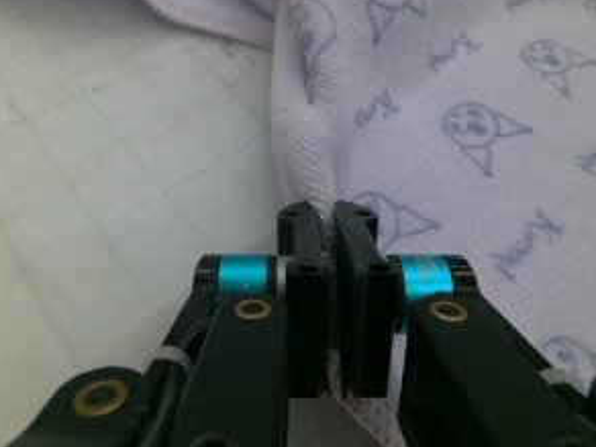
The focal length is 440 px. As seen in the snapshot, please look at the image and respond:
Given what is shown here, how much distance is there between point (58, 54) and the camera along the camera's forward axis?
0.146m

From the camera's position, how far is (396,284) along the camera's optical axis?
0.247 ft

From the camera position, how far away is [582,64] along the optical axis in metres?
0.174

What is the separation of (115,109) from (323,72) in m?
0.066

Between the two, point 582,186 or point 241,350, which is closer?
point 241,350

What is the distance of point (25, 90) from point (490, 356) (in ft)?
0.485

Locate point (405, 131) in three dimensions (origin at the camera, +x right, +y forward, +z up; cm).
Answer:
(3.3, 13.8, 2.8)

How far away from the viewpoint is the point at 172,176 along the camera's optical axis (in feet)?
0.414

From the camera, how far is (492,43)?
17.4 centimetres

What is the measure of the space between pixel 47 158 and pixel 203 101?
5.0 centimetres

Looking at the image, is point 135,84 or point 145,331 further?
point 135,84

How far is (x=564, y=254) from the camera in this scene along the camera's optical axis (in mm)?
112

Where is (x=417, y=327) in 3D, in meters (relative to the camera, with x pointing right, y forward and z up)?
(0.018, 0.070, -0.016)

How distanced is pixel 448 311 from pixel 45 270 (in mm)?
93

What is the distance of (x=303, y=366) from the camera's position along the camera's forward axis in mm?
79

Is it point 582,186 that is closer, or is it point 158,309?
point 158,309

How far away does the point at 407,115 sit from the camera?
0.144 meters

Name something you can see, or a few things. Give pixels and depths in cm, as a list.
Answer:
- cloth [509, 105]: 15.5 cm
